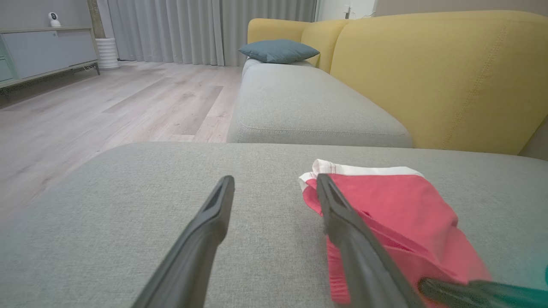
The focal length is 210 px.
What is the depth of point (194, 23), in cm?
307.4
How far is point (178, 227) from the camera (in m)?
0.223
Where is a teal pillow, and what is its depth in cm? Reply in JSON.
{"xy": [284, 51], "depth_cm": 152.3}
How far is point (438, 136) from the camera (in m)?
0.596
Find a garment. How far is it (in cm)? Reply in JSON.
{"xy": [396, 201], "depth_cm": 19.2}
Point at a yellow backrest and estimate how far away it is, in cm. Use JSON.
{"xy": [450, 67], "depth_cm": 55.2}
